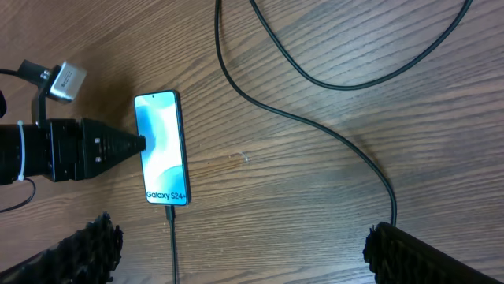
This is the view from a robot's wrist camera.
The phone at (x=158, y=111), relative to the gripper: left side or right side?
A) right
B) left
B)
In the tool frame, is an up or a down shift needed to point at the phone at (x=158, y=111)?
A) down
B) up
A)
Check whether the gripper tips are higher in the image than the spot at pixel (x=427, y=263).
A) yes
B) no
A)
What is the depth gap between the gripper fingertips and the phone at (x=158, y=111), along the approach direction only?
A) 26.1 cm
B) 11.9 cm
A)
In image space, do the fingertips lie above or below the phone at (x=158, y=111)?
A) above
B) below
B)
